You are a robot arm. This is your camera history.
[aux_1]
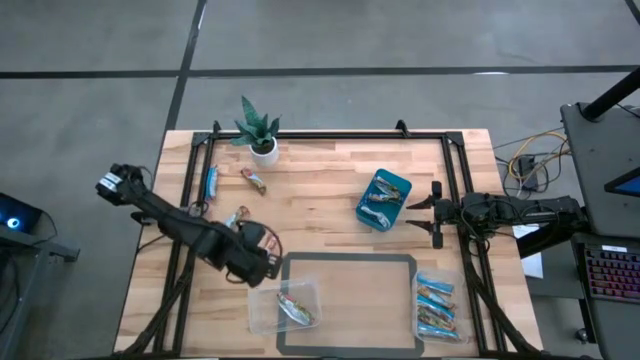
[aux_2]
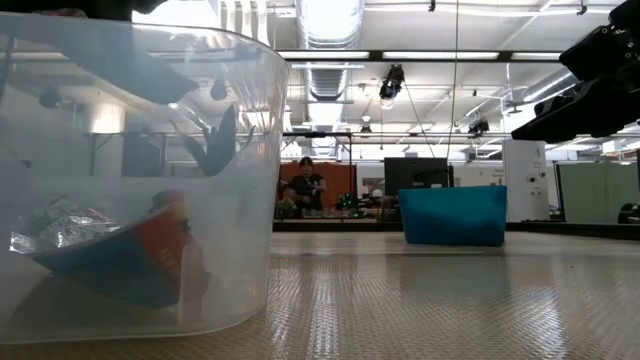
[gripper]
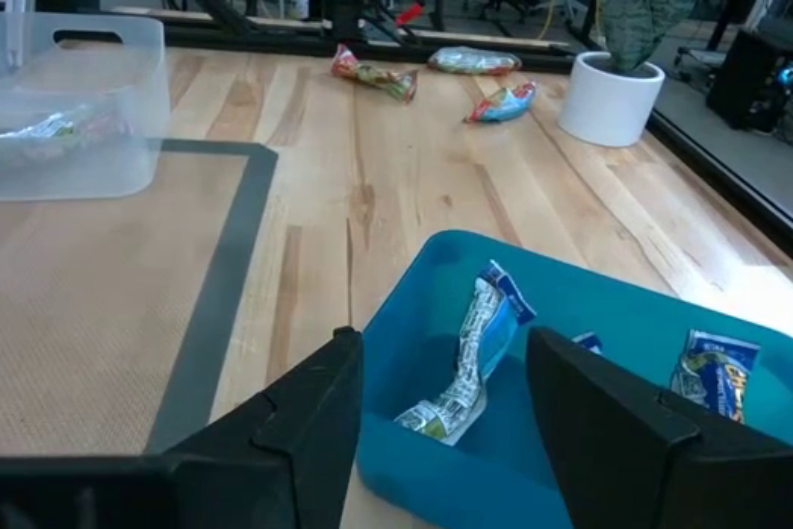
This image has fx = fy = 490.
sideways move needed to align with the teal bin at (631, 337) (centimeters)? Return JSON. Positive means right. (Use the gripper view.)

{"right_cm": 10.2}

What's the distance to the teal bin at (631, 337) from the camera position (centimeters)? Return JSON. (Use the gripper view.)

{"value_cm": 24.7}

